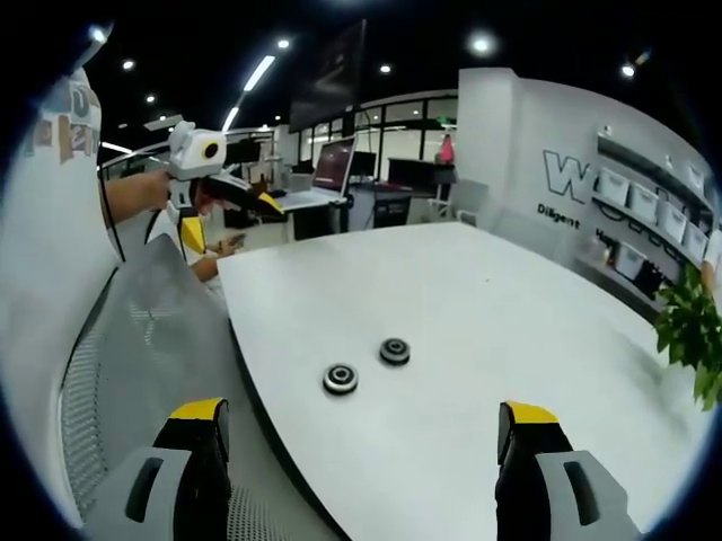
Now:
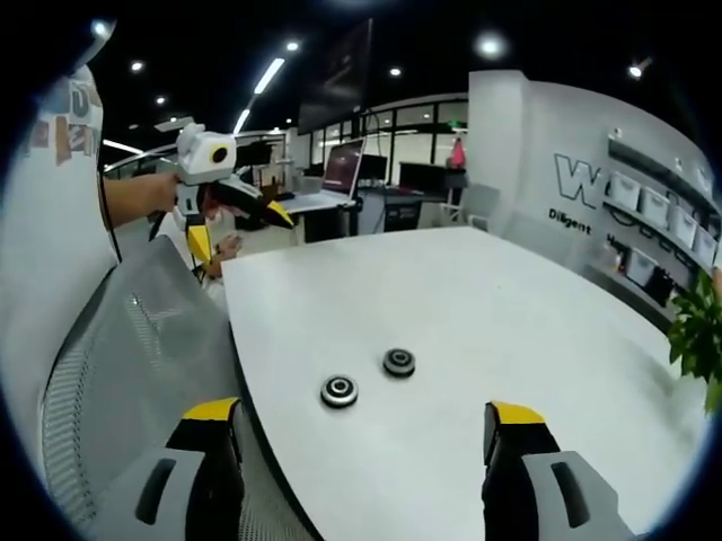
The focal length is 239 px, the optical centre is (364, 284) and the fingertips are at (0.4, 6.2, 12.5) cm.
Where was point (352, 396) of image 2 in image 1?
[353, 383]
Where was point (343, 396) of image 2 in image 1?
[344, 383]
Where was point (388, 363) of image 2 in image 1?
[385, 352]
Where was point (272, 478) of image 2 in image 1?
[279, 467]
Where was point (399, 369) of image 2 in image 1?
[395, 357]
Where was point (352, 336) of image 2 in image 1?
[349, 327]
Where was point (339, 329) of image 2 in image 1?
[335, 321]
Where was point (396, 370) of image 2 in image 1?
[392, 358]
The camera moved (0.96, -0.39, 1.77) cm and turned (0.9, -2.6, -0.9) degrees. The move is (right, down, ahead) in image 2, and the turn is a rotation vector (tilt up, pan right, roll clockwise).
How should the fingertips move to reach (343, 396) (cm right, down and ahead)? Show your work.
In image 1: (344, 383)
Lens distortion: small
With the camera's turn undone = (344, 383) rotated by (-0.9, 2.6, 0.9) degrees = (353, 387)
Shift in x = 353 - 343 = 10 px
Pixels from centre = 353 - 364 = -11 px
Depth = (focal length · move right - pixels from centre · move ahead) / shift = (239 · 0.96 - (-11) · 1.77) / 10 = (229.44 - (-19.47)) / 10 = 248.91 / 10 = 24.9 cm
Right of the camera ≈ -2.4 cm
Down from the camera ≈ 12.7 cm
From the fingertips = (right, down, depth) - fingertips = (-2.4, 12.7, 24.9) - (0.4, 6.2, 12.5) = (-2.8, 6.5, 12.4) cm
Is that point where the fingertips would close? no
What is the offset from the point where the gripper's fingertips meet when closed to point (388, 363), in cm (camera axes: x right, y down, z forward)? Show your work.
In image 1: (385, 352)
Lens distortion: small
With the camera's turn undone = (385, 352) rotated by (-0.9, 2.6, 0.9) degrees = (395, 357)
Shift in x = 395 - 388 = 7 px, too small to triangulate
Depth ≈ 29.2 cm
Right of the camera ≈ 3.1 cm
Down from the camera ≈ 10.0 cm
From the fingertips = (right, down, depth) - fingertips = (3.1, 10.0, 29.2) - (0.4, 6.2, 12.5) = (2.7, 3.8, 16.7) cm
Is that point where the fingertips would close? no
